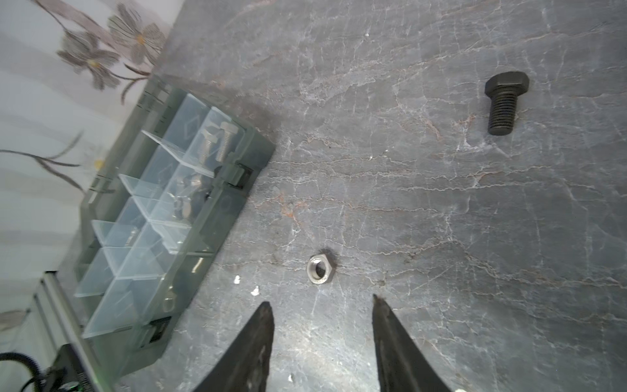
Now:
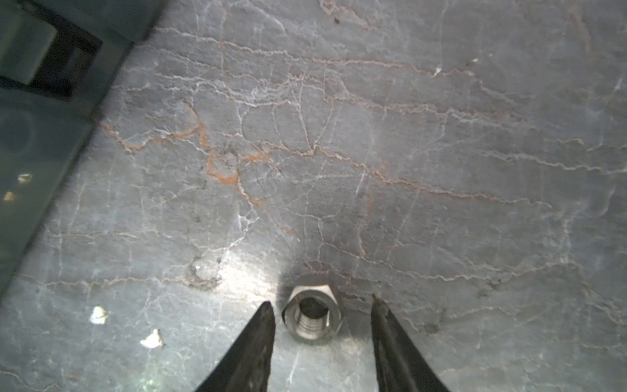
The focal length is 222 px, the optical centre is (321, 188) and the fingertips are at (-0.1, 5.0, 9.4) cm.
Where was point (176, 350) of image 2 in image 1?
[264, 296]
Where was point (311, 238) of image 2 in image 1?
[321, 237]
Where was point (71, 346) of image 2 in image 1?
[225, 295]
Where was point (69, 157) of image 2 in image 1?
[237, 211]
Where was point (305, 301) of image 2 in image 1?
[319, 268]
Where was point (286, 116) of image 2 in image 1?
[311, 186]
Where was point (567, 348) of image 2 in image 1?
[465, 295]
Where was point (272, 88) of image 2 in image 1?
[306, 176]
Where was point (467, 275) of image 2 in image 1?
[396, 251]
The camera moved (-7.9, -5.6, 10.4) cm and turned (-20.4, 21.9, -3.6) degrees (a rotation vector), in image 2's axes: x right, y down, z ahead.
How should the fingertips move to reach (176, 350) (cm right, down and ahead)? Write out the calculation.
Same point in image 1: (264, 296)
Lens distortion: small
With the camera's turn undone = (264, 296) rotated by (20.4, -21.9, 3.6) degrees = (165, 213)
Disparity in y = 213 - 350 = -137 px
Pixels from centre = 213 - 188 = 25 px
Depth = (focal length × move down - pixels from centre × move ahead) / disparity = (222 × (-5.6) - 25 × 10.4) / (-137) = (-1243.2 - 260) / (-137) = -1503.2 / (-137) = 11.0 cm
Right of the camera ≈ -7.3 cm
Down from the camera ≈ 7.6 cm
Offset = (right, down, depth) - fingertips = (-7.3, 7.6, 11.0) - (-0.1, 5.0, 9.4) = (-7.2, 2.6, 1.6) cm
Is that point where the fingertips would close? no
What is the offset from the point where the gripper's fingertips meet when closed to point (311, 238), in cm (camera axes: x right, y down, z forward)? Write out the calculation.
Same point in image 1: (321, 237)
Lens distortion: small
With the camera's turn undone = (321, 237) rotated by (20.4, -21.9, 3.6) degrees = (231, 154)
Disparity in y = 154 - 238 = -84 px
Pixels from centre = 154 - 188 = -34 px
Depth = (focal length × move down - pixels from centre × move ahead) / disparity = (222 × (-5.6) - (-34) × 10.4) / (-84) = (-1243.2 - (-353.6)) / (-84) = -889.6 / (-84) = 10.6 cm
Right of the camera ≈ -0.5 cm
Down from the camera ≈ 2.2 cm
Offset = (right, down, depth) - fingertips = (-0.5, 2.2, 10.6) - (-0.1, 5.0, 9.4) = (-0.4, -2.8, 1.2) cm
Is that point where the fingertips would close? no
